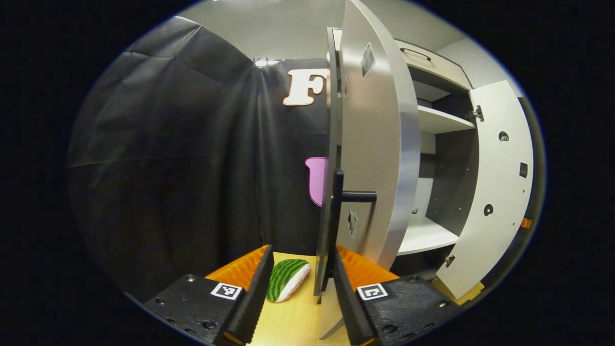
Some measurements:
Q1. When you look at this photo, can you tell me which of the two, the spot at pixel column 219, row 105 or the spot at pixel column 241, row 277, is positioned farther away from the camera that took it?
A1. The farther one is the spot at pixel column 219, row 105.

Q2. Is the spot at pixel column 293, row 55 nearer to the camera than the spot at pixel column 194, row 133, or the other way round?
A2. The spot at pixel column 194, row 133 is closer to the camera.

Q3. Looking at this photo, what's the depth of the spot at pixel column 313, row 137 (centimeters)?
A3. About 87.8 cm.

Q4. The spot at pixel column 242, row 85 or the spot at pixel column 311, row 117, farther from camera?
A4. I'd go with the spot at pixel column 311, row 117.

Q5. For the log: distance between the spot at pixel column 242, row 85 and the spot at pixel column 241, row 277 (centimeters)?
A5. Approximately 90.3 cm.

